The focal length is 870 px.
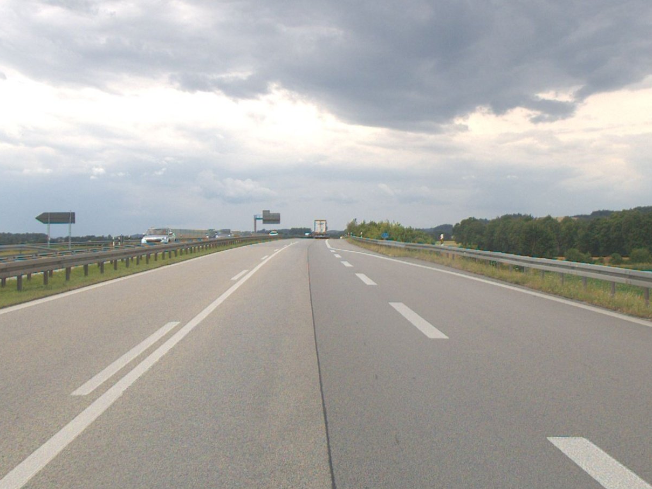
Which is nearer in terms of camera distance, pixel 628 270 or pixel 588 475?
pixel 588 475

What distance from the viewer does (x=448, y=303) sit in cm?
1820

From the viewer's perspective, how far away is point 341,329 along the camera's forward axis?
1348 cm

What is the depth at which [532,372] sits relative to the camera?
9459 mm

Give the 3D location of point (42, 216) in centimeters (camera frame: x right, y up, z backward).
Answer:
(-2469, 231, -7563)

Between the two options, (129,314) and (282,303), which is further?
(282,303)

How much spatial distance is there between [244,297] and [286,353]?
8584 mm

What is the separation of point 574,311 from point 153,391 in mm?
10497

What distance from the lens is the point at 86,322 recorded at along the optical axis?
13883mm

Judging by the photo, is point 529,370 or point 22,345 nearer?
point 529,370

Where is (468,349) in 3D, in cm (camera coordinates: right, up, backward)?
(185, -129, -1131)

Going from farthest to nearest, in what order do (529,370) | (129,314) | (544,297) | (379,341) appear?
(544,297)
(129,314)
(379,341)
(529,370)

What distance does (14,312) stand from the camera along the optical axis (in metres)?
15.3

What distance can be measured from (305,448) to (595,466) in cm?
195

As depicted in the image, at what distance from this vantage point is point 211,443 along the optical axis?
622 cm

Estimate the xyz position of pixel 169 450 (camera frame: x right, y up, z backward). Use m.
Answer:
(-1.07, -1.35, -5.99)

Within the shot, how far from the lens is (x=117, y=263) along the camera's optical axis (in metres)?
29.5

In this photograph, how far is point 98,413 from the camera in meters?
7.20

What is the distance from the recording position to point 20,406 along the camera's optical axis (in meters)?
7.43

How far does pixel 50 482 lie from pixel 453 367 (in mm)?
5442

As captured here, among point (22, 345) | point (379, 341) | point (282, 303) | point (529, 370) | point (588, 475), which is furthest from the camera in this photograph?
point (282, 303)

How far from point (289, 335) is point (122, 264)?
20.8 metres

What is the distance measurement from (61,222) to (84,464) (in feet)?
240
